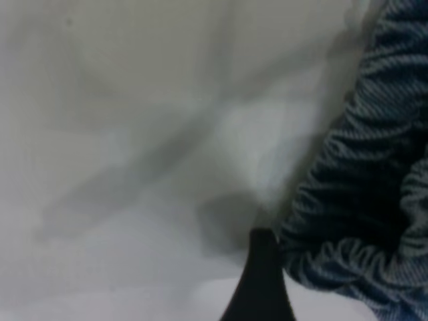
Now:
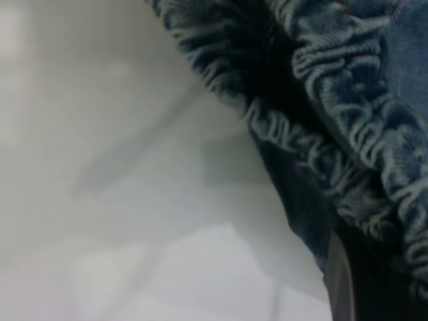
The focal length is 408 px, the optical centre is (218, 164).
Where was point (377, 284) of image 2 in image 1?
on the gripper
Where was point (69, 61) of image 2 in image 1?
out of view
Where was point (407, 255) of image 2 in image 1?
on the gripper
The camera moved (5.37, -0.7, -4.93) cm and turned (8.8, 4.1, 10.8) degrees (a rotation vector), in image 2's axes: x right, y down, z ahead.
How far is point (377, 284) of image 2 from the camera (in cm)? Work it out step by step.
In image 1: it moves with the camera, so can't triangulate
Depth by eye ≈ 9.4 cm
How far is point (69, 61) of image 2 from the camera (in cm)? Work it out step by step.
In image 1: out of view, so can't triangulate
Depth by eye ≈ 14.1 cm
